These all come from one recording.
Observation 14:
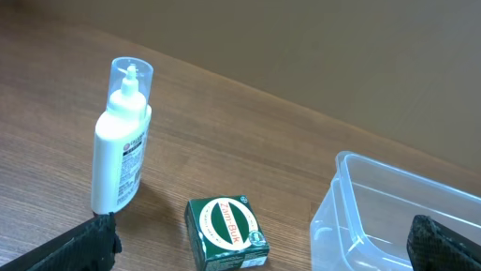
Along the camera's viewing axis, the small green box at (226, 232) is 27 cm out.
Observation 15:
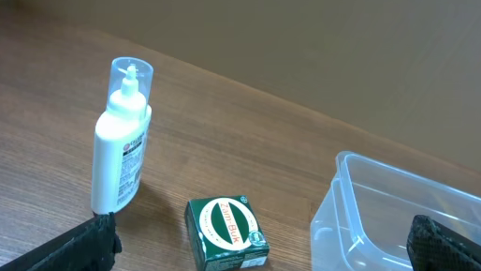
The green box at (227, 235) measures 6 cm across.
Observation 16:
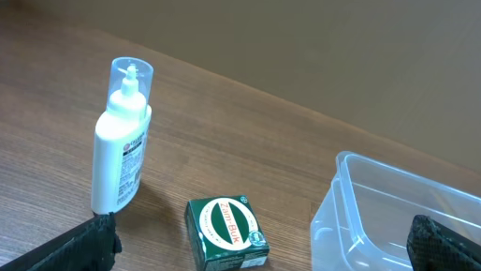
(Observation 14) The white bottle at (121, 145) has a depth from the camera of 23 cm.
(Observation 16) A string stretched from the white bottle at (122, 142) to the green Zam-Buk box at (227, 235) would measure 12 cm.
